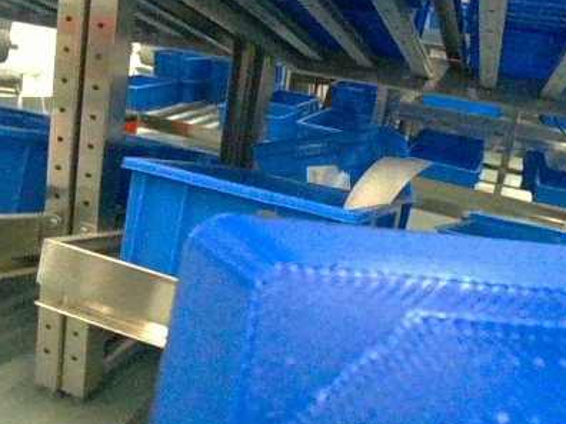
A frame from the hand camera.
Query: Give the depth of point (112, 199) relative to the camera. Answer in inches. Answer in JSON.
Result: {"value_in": 41}
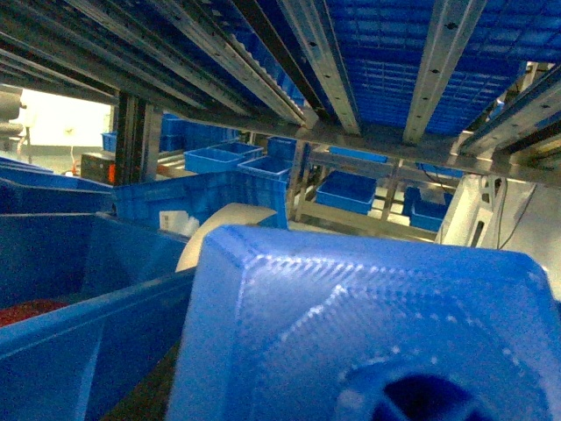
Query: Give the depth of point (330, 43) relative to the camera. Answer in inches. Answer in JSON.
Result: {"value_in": 17}
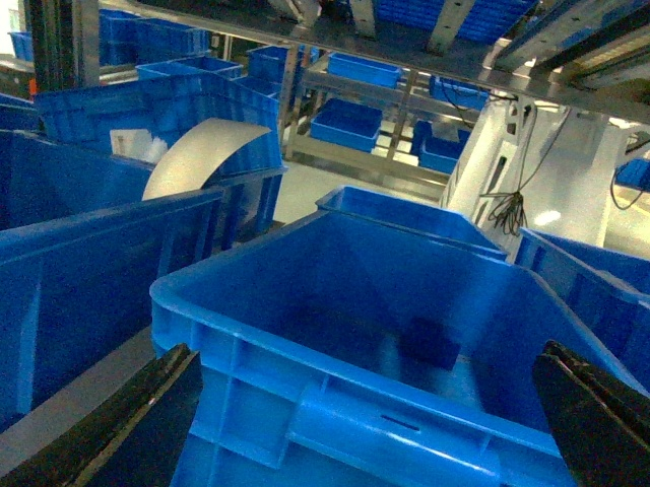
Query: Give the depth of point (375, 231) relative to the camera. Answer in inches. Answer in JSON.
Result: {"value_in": 24}
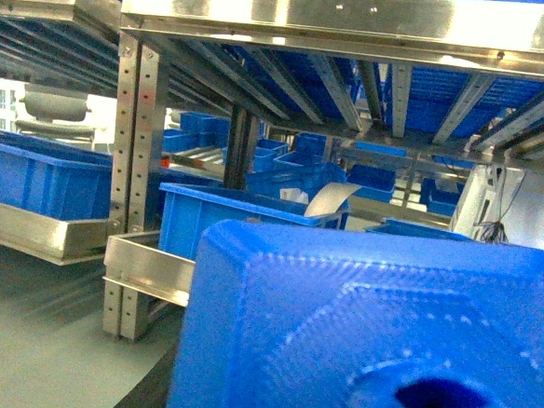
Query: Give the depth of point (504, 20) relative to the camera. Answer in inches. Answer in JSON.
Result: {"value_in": 22}
